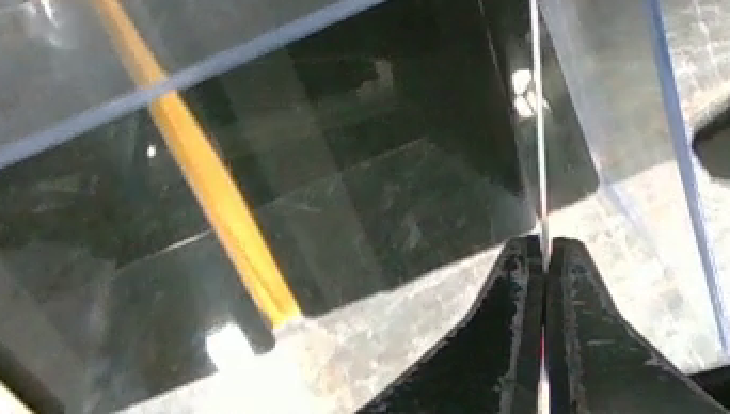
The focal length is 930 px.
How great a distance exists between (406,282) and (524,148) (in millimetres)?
42

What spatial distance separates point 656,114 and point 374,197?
0.07 metres

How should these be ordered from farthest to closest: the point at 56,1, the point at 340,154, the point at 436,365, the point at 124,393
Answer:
the point at 124,393 > the point at 340,154 > the point at 56,1 > the point at 436,365

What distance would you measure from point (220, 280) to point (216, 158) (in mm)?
29

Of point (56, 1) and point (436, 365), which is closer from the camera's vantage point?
point (436, 365)

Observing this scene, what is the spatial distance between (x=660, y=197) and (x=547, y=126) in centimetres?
3.9

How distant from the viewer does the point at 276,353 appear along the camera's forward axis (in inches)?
8.57

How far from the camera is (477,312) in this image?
110mm

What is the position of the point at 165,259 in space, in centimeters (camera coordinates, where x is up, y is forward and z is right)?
(-1.0, 19.6, -3.8)

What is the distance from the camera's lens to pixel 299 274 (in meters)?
0.21

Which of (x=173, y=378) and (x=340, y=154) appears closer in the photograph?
(x=340, y=154)

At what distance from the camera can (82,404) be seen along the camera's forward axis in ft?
0.69

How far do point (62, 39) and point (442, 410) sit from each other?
0.373 ft

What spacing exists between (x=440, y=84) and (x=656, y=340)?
107mm

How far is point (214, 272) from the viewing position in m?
0.20

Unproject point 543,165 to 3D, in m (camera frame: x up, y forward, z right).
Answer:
(0.009, 0.203, 0.040)

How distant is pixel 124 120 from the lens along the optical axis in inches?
7.06

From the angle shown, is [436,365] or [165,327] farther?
[165,327]

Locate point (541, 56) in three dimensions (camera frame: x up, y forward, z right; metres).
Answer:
(0.031, 0.188, 0.037)

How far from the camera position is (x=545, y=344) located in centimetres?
10.1

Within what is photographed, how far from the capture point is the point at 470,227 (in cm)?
20.9

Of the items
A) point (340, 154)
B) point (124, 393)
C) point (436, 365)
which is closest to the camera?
point (436, 365)

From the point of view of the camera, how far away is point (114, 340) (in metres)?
0.20
